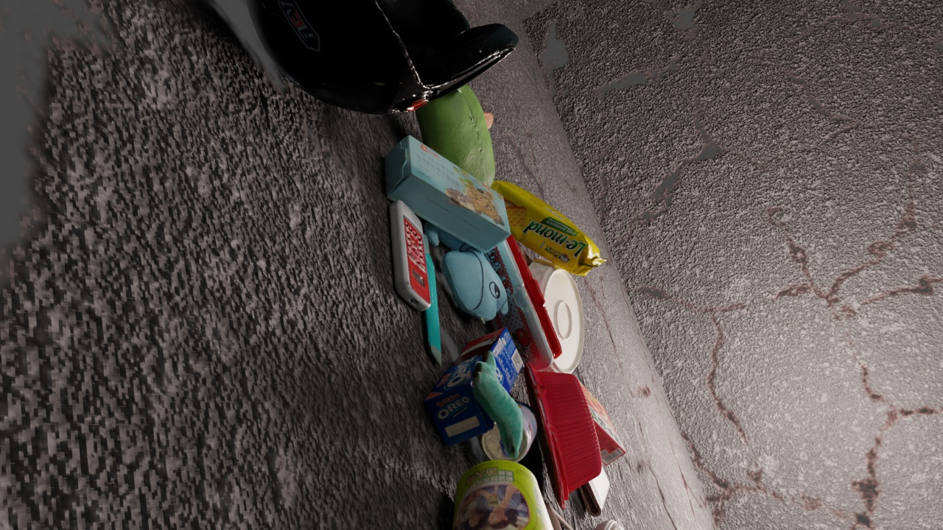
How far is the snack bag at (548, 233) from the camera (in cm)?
115.3
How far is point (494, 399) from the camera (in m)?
0.652
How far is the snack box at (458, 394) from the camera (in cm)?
76.5
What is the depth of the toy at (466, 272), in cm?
89.4
